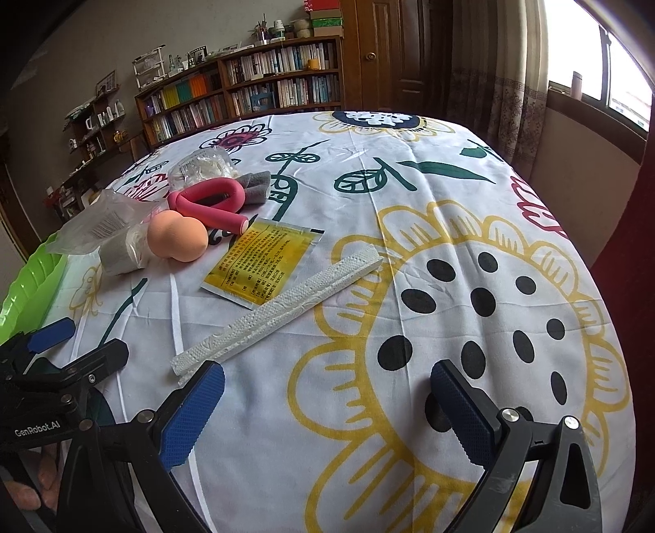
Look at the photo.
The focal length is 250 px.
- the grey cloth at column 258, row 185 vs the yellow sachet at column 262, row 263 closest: yellow sachet
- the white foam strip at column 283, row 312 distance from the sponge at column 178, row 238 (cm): 9.8
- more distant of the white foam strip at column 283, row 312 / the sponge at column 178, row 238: sponge
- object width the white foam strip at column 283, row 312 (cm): 1.6
